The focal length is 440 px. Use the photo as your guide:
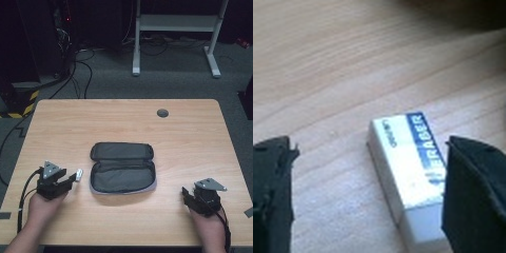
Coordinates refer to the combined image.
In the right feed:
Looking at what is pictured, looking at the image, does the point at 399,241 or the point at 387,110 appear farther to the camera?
the point at 387,110

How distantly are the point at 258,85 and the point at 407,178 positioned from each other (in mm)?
67

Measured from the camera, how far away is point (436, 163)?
5.23 inches

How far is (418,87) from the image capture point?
0.547 ft

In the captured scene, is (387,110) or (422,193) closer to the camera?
(422,193)

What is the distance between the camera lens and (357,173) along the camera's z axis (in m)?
0.140

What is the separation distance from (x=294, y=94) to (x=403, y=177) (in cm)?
5.4

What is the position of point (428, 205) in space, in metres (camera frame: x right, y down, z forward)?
(0.013, 0.022, 0.124)

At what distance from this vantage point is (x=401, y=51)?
177 millimetres

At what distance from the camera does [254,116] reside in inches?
5.83

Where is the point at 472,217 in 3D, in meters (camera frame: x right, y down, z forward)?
(0.017, 0.017, 0.083)

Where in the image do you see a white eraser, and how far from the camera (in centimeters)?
(411, 177), 12.9 centimeters

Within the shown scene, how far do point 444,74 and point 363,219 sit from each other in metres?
0.070

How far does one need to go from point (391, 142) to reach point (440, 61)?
0.055 metres

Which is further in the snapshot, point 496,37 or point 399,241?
point 496,37

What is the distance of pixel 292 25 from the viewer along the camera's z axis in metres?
0.179

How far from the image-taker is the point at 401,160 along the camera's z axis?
0.431 ft

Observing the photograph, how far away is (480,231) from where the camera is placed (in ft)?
0.261
